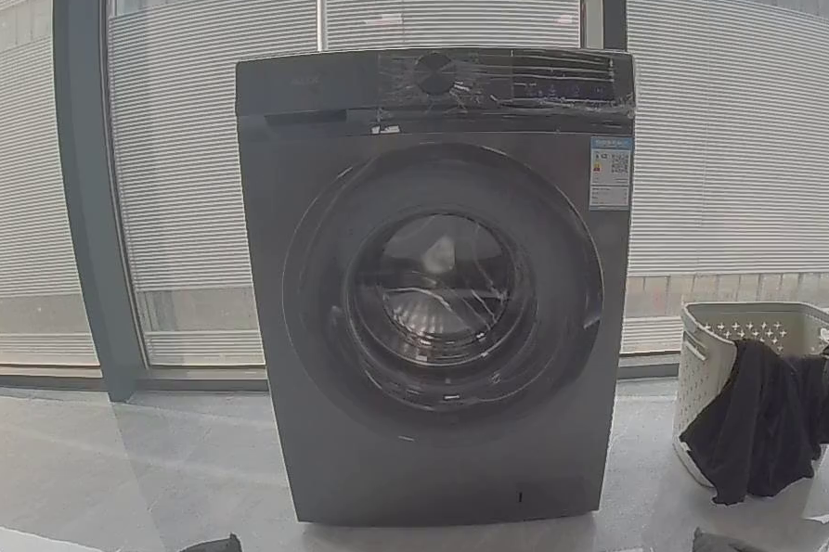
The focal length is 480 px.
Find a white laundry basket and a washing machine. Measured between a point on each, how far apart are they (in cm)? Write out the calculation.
White laundry basket: at (794, 328), depth ≈ 102.9 cm
Washing machine: at (434, 199), depth ≈ 67.9 cm
Difference in the image plane ≈ 88.4 cm
Depth difference = 102.9 − 67.9 = 35.0 cm
Total distance = √(difference in the image plane² + depth difference²) = √(88.4² + 35.0²) = 95.1 cm
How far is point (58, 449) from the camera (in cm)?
104.8
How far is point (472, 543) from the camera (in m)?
0.831
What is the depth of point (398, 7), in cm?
115.1
